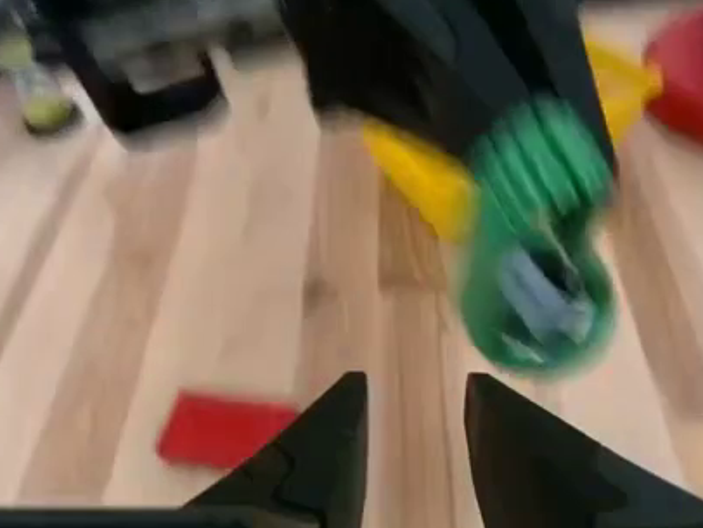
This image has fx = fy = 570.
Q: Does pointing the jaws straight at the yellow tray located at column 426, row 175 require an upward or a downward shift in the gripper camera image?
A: up
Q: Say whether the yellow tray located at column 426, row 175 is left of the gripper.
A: no
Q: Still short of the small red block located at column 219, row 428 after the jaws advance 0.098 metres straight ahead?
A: yes
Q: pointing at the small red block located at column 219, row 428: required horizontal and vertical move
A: 0.079 metres left, 0.094 metres down
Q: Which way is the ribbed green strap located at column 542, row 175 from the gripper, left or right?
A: right
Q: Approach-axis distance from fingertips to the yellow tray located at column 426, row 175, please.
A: 0.202 metres
